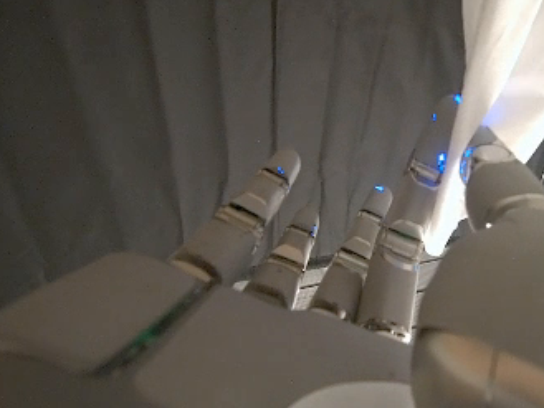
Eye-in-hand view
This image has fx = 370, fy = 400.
Measured from the camera, pixel (324, 116) is 69.8 cm away.
Judging by eye, pixel (57, 227) is 69.7 cm from the camera.
Judging by eye, pixel (232, 78) is 64.1 cm from the camera.
In the depth comparison of pixel (376, 179) and pixel (324, 63), the closer one is pixel (324, 63).
